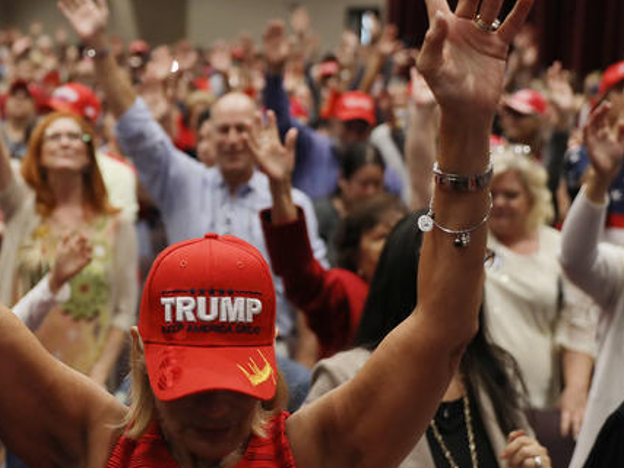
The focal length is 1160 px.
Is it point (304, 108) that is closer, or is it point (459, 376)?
point (459, 376)

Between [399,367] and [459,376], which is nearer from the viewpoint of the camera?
[399,367]

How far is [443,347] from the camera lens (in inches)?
58.6

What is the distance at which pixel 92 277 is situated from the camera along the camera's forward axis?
3.80 meters

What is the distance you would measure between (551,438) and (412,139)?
3.81 ft

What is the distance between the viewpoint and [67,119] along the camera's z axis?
13.3 ft

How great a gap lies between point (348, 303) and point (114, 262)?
3.21 ft

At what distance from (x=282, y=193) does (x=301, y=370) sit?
506 millimetres

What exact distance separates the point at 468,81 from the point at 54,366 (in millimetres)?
645

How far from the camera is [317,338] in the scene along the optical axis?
3384 mm

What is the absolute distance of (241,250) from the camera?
153cm

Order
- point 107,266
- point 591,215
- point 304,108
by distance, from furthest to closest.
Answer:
point 304,108, point 107,266, point 591,215

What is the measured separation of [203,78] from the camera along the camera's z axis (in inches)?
440

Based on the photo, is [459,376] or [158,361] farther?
[459,376]

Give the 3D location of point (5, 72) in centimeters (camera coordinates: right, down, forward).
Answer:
(-324, -171, 1215)

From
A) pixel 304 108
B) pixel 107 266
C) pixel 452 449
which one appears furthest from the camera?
pixel 304 108

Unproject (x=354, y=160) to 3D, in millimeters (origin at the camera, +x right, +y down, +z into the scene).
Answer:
(182, -318, 5054)

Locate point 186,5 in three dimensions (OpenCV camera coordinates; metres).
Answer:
(-2.29, -4.16, 21.15)

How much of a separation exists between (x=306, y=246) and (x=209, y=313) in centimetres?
165

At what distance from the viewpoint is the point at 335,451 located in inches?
61.1

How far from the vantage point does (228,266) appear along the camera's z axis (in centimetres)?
149

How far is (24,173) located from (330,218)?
1.68 meters

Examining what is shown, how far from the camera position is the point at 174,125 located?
19.8 feet
